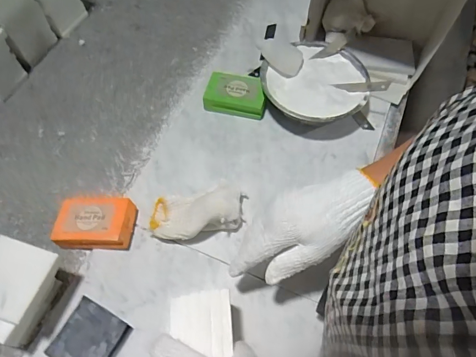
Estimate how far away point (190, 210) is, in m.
0.461
